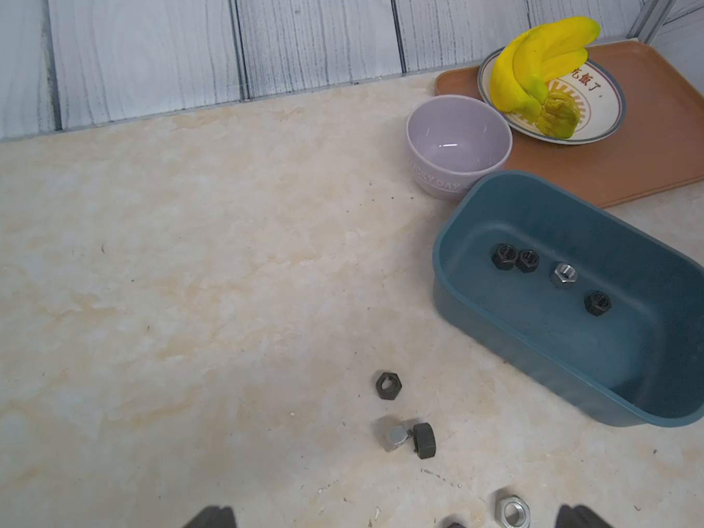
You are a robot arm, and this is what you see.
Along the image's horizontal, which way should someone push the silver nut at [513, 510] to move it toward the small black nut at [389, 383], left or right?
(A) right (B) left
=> B
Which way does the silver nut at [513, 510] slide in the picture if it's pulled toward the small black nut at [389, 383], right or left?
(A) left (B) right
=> A
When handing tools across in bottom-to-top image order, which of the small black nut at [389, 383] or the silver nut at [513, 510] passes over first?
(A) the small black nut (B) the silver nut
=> B
